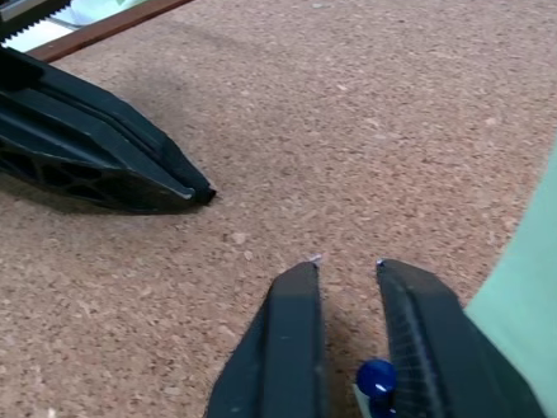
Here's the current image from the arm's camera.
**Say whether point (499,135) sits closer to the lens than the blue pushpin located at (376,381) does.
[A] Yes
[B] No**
[B]

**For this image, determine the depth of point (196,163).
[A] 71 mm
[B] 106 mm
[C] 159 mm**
[C]

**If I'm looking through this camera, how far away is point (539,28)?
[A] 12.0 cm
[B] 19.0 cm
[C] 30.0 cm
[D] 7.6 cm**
[B]

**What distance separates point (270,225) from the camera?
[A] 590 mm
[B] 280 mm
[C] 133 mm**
[C]

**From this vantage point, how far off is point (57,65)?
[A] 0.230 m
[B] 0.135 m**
[A]

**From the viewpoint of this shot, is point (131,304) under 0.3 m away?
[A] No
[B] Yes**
[B]

